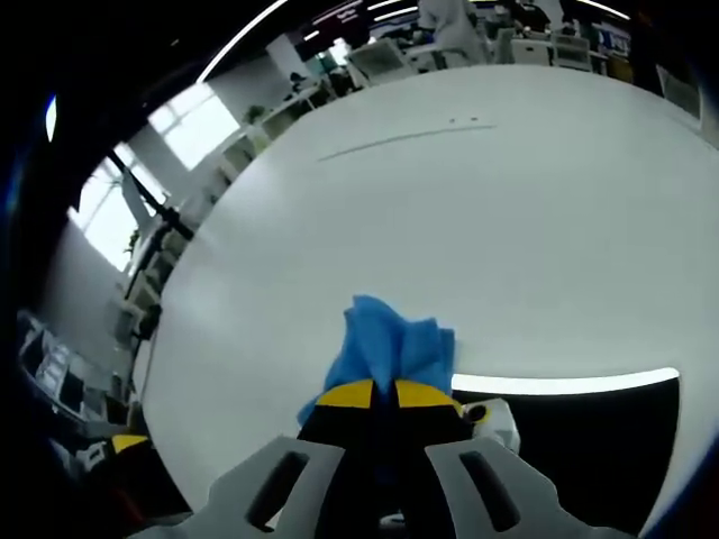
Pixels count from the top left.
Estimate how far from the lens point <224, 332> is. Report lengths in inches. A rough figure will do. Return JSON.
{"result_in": 9}
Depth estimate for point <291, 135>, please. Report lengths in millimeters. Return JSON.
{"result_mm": 670}
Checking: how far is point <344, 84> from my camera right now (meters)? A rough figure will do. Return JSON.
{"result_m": 3.17}
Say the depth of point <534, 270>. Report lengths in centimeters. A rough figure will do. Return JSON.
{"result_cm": 13}
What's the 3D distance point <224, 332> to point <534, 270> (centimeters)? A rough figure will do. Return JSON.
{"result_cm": 31}
